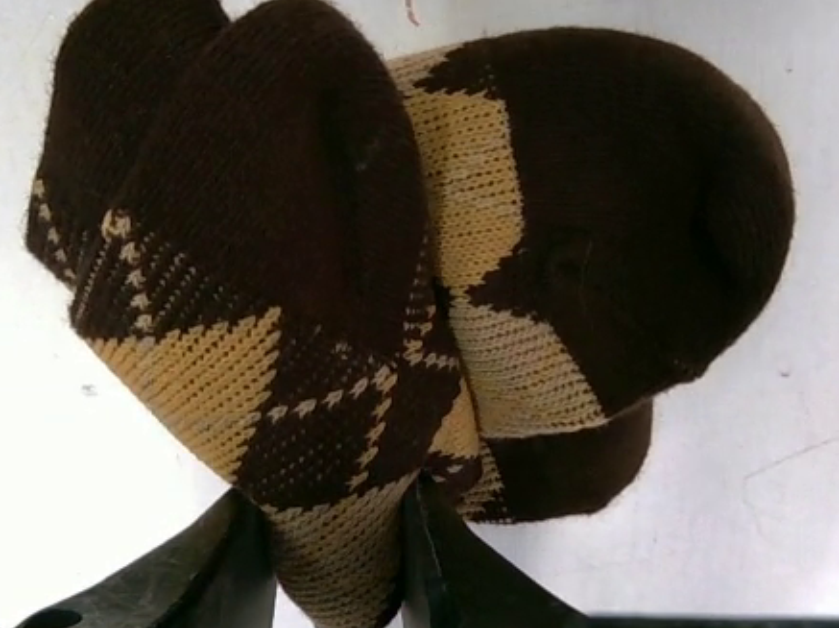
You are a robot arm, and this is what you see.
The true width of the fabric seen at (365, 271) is 8.5 cm.
